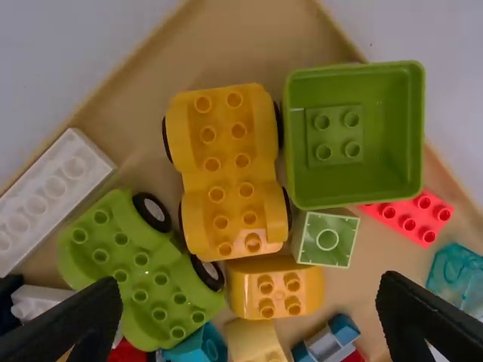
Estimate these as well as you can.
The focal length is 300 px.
If the camera panned right, would the white block seen at (72, 166)'s distance from the centre of the view grow?
=> yes
If we want the yellow block seen at (220, 128) and the light green block seen at (324, 237) less likely to touch, which way should the light green block seen at (324, 237) be nudged sideways in the picture, right or left?
=> right
Which direction, right or left, in the image should the yellow block seen at (220, 128) be carried to place it onto the light green block seen at (324, 237)?
=> right
